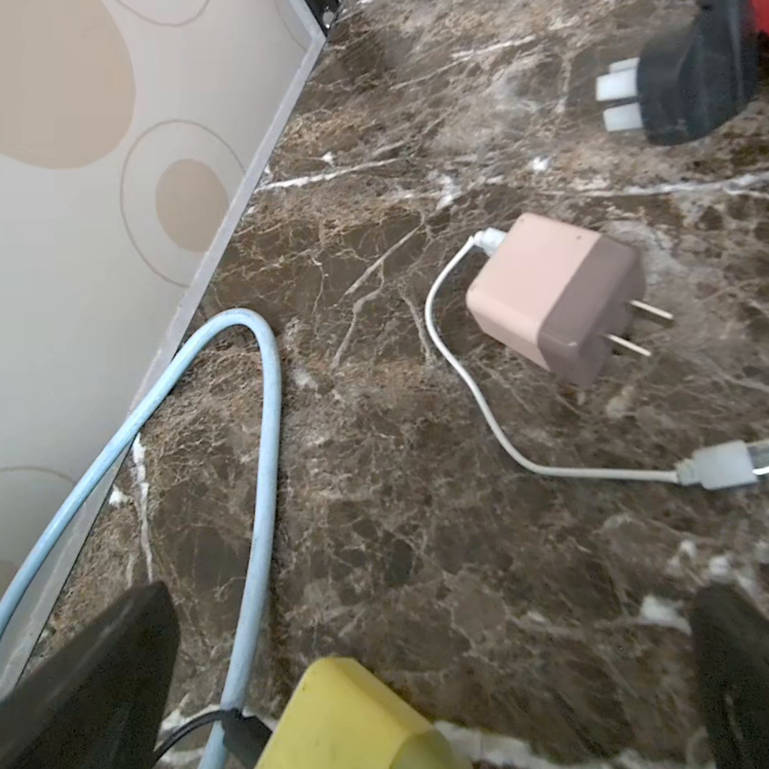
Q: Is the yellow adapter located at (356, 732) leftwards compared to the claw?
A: Yes.
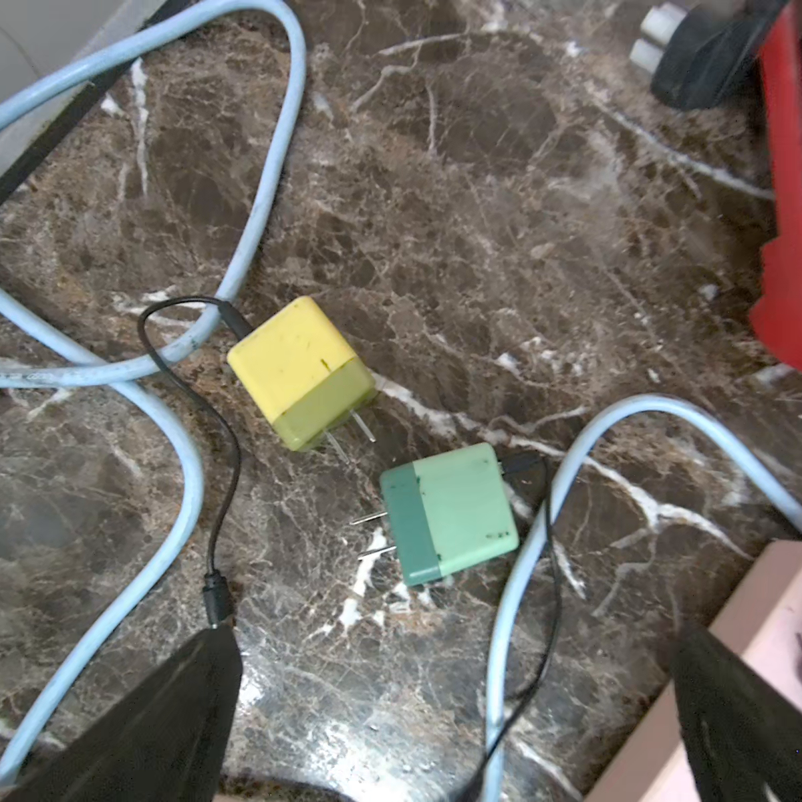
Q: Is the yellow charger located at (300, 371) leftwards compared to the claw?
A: Yes.
